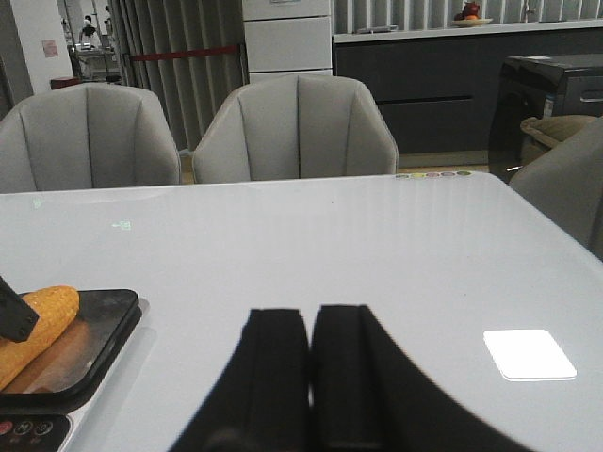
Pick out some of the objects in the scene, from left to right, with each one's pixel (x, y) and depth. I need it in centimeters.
- orange bread loaf: [57, 307]; 38.7 cm
- black electric griddle: [64, 377]; 34.7 cm
- gray upholstered chair: [93, 135]; 118.2 cm
- gray upholstered chair: [290, 126]; 116.9 cm
- white square sheet: [525, 355]; 40.1 cm
- gray upholstered chair: [565, 184]; 73.5 cm

